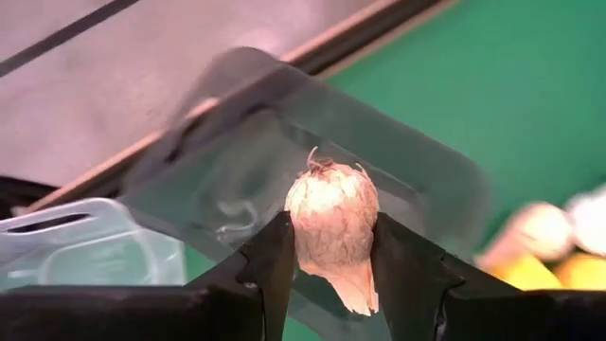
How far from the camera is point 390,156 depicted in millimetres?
270

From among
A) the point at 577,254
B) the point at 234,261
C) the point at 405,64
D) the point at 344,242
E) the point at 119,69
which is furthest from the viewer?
the point at 119,69

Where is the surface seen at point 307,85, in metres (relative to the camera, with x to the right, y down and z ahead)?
(0.002, -0.083, 0.292)

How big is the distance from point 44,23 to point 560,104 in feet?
5.64

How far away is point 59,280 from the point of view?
0.24 m

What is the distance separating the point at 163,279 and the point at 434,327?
23.7cm

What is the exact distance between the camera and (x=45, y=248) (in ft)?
0.74

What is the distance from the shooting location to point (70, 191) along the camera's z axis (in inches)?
11.00

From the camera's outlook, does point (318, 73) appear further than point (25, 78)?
No

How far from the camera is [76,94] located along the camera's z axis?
1159mm

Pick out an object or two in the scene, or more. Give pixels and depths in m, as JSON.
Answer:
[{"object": "white garlic bulb", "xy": [330, 220], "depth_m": 0.098}, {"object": "smoky grey basket", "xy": [398, 170], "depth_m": 0.266}]

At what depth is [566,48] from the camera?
0.28 m

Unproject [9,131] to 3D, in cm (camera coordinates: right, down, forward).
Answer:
(-111.2, -15.7, 114.2)

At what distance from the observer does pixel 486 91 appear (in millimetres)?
277

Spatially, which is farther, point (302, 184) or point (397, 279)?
point (302, 184)

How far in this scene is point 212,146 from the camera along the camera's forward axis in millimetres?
280

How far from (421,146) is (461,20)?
0.452ft

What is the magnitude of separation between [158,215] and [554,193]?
334 millimetres
